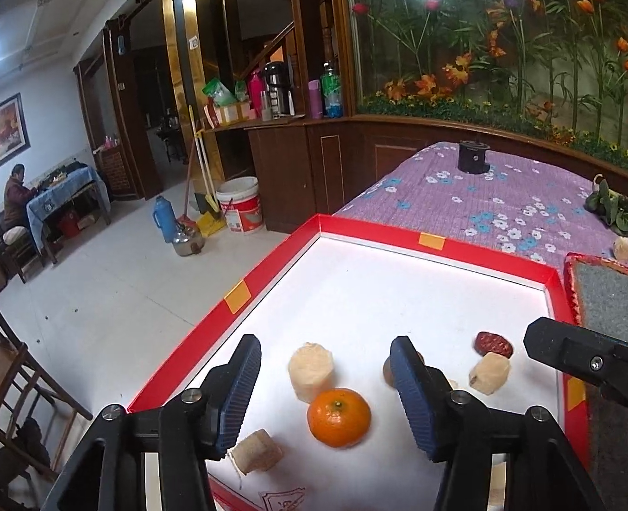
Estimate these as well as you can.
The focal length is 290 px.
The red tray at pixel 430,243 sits 26.3 cm from the camera.
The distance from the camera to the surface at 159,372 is 15.6 cm.
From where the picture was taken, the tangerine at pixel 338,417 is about 12.3 cm away.
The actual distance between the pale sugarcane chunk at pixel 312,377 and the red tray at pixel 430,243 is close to 18.2 cm.
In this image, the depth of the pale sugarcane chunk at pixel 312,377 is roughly 14.5 cm.
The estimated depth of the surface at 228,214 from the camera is 195.6 cm.
